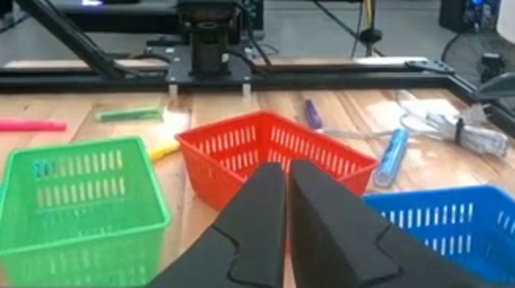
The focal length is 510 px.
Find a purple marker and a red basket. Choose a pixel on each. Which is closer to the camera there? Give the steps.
Purple marker: at (311, 107), depth ≈ 68.8 cm
Red basket: at (251, 139), depth ≈ 51.9 cm
Depths: 51.9 < 68.8
Closer to the camera: red basket
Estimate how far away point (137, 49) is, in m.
1.12
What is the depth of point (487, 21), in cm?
502.1
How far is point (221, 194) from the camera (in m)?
0.44
